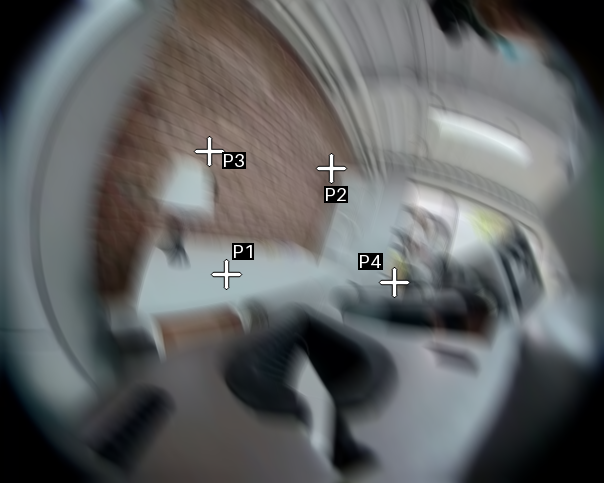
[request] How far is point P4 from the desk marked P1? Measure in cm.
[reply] Measured point to point, point P4 and the desk marked P1 are 324.3 centimeters apart.
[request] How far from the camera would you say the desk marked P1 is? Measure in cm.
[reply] The desk marked P1 sits 49.9 centimeters from the camera.
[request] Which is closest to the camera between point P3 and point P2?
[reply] Comparing point P3 and point P2, the smaller distance from the camera belongs to point P3.
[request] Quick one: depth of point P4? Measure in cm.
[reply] The camera sees point P4 at a depth of 266.1 centimeters.
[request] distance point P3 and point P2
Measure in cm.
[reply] The real-world distance between point P3 and point P2 is approximately 153.3 centimeters.
